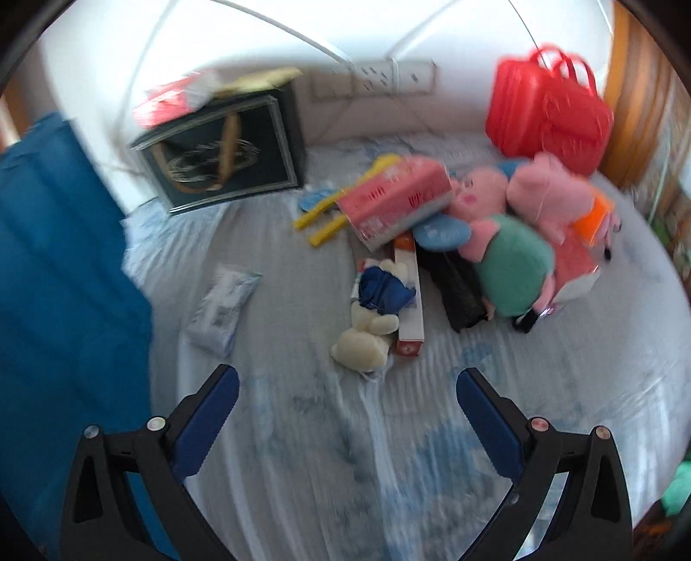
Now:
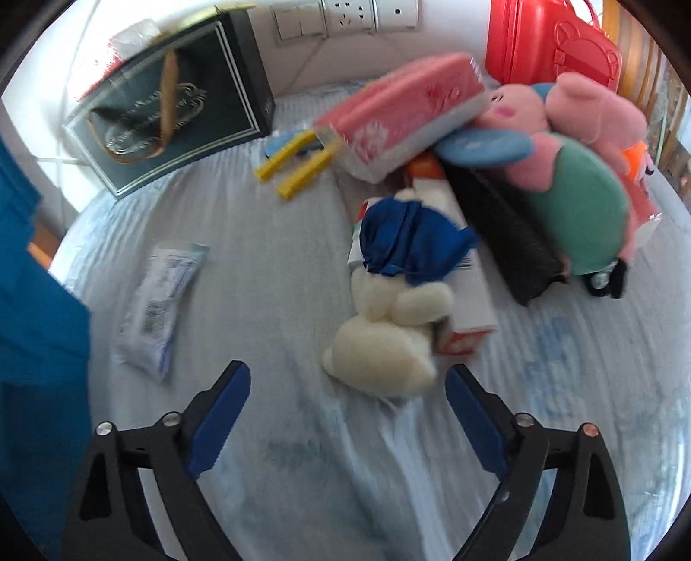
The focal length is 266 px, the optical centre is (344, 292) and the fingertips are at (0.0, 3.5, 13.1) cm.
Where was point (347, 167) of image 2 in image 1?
[357, 235]
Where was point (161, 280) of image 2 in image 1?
[229, 292]
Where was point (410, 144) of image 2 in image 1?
[396, 228]
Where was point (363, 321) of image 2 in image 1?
[355, 331]
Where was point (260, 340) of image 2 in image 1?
[294, 337]
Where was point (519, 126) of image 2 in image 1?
[474, 213]
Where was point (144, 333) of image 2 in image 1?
[215, 325]
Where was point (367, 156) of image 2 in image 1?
[368, 236]
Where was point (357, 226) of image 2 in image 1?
[358, 276]
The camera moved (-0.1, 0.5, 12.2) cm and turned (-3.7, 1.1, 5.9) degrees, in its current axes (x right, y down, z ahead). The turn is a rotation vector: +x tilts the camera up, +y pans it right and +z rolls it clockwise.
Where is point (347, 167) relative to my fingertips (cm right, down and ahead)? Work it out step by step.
Same point in image 1: (357, 235)
Lens distortion: too large to triangulate
Depth by eye ≈ 18.4 cm
Right of the camera ≈ 0.2 cm
Down from the camera ≈ -9.4 cm
From the fingertips = (right, down, depth) − fingertips = (0.2, -9.4, 18.4) − (0.0, 3.5, 13.1) = (0.2, -12.9, 5.3) cm
Between the fingers? no
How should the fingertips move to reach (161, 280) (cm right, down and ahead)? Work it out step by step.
Same point in image 1: (229, 292)
Lens distortion: too large to triangulate
Depth by eye ≈ 17.0 cm
Right of the camera ≈ -14.2 cm
Down from the camera ≈ -0.9 cm
From the fingertips = (right, down, depth) − fingertips = (-14.2, -0.9, 17.0) − (0.0, 3.5, 13.1) = (-14.2, -4.4, 3.9) cm
Between the fingers? no
